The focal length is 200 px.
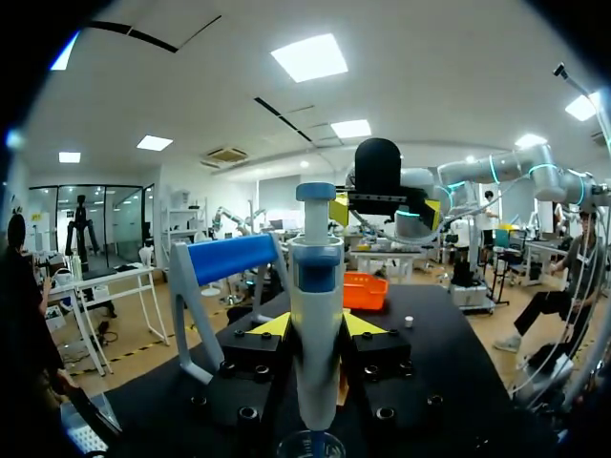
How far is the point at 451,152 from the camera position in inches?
132.01

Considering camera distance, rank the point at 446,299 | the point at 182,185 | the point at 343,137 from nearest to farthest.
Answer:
the point at 446,299 < the point at 343,137 < the point at 182,185

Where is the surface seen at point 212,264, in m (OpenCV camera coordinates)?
(-0.172, 0.043, 0.306)

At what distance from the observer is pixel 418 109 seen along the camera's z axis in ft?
7.14

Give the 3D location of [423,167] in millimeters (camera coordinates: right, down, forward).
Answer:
(2985, -1980, 4799)

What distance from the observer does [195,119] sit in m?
2.19

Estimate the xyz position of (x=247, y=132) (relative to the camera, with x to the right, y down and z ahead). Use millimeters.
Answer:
(-1151, -1820, 2973)

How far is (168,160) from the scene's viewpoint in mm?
3452

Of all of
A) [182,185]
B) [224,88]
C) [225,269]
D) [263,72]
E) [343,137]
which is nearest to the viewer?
[225,269]

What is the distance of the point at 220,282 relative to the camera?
3.11 meters

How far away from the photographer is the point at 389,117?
101.50 inches

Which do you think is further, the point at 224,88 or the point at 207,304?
the point at 207,304

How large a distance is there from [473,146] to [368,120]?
7.780ft

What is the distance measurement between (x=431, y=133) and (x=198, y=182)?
17.885 feet

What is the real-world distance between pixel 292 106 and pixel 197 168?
347.7 centimetres

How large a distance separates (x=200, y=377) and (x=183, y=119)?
3.18m

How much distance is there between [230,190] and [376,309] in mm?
6052

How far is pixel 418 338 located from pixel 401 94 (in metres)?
2.68

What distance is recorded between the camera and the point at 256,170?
511.8 cm

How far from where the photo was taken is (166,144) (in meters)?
2.61

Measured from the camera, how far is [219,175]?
4.99m

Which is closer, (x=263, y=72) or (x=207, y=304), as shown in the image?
(x=263, y=72)
